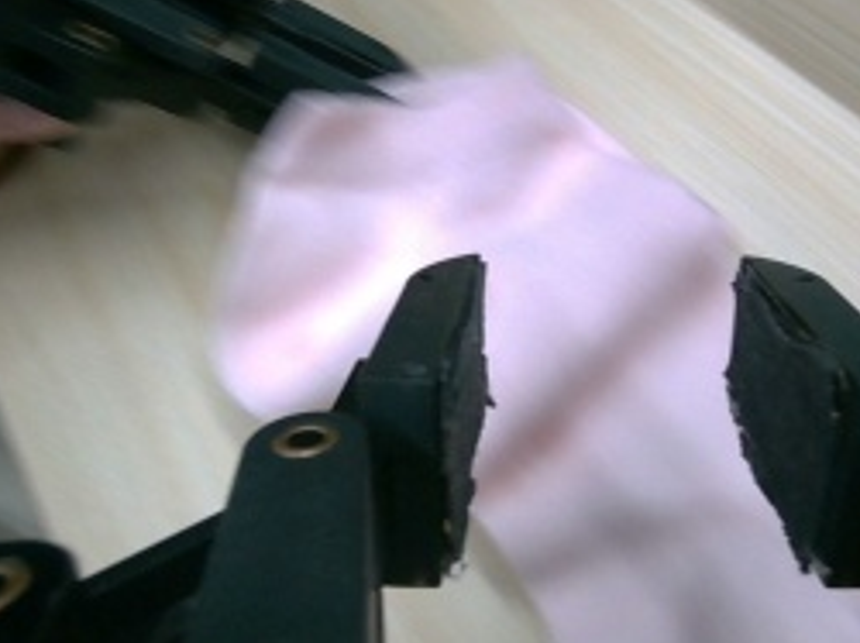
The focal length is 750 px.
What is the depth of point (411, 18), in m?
0.22
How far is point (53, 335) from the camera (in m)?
0.18
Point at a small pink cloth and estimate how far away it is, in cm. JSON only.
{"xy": [462, 170], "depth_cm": 16.9}
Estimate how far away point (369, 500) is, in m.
0.06
